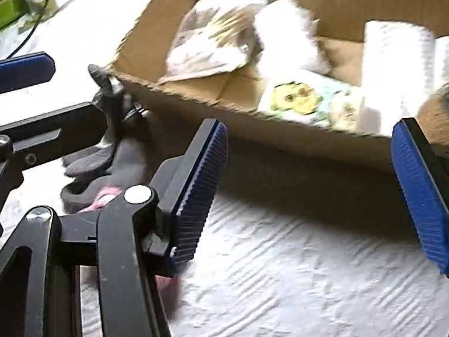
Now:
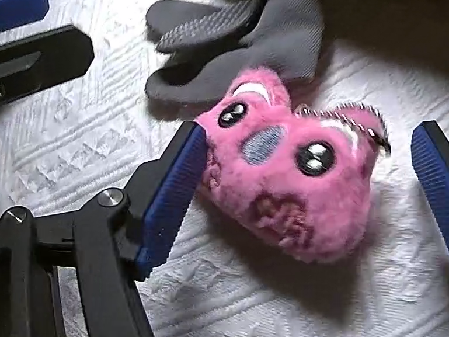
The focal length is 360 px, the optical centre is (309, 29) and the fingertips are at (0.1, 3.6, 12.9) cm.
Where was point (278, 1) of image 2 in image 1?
[122, 148]
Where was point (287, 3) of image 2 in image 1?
[126, 150]
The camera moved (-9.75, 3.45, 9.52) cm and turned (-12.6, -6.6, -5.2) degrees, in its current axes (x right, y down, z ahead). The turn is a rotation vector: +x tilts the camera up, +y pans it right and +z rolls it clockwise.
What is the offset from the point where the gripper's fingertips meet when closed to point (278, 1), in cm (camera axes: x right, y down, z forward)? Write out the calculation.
Same point in image 1: (122, 148)
Lens distortion: too large to triangulate
Estimated depth: about 15.2 cm
Right of the camera = (x - centre x) * depth / focal length = (278 - 309) * 15.2 / 360 = -1.3 cm
Down from the camera = (y - centre y) * depth / focal length = (1 - 29) * 15.2 / 360 = -1.2 cm
From the fingertips = (right, down, depth) - fingertips = (-1.3, -1.2, 15.2) - (0.1, 3.6, 12.9) = (-1.4, -4.8, 2.3) cm
Between the fingers? no
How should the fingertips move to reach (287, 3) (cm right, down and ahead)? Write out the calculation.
Same point in image 1: (126, 150)
Lens distortion: too large to triangulate
Estimated depth: about 15.0 cm
Right of the camera = (x - centre x) * depth / focal length = (287 - 309) * 15.0 / 360 = -0.9 cm
Down from the camera = (y - centre y) * depth / focal length = (3 - 29) * 15.0 / 360 = -1.1 cm
From the fingertips = (right, down, depth) - fingertips = (-0.9, -1.1, 15.0) - (0.1, 3.6, 12.9) = (-1.0, -4.7, 2.1) cm
Between the fingers? no
